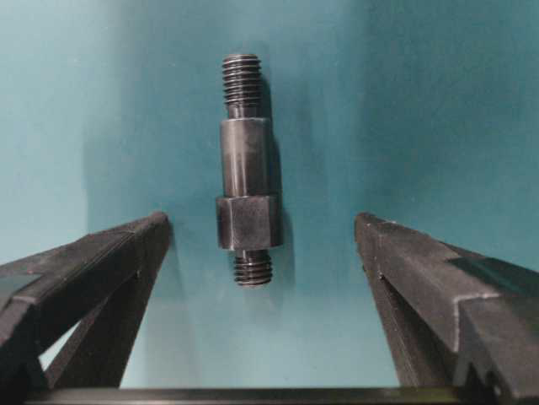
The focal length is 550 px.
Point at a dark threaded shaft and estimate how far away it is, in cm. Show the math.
Position in the image: (251, 263)
Edge pixels: (235, 269), (271, 267)
Span in pixels = √((271 − 235)² + (269 − 267)²) = 36 px
Actual span ≈ 1.1 cm
Depth = focal length × actual span / span in pixels = 550 × 1.1 / 36 = 16.8 cm
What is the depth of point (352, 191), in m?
0.174
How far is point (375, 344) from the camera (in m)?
0.181
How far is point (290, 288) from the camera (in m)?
0.176
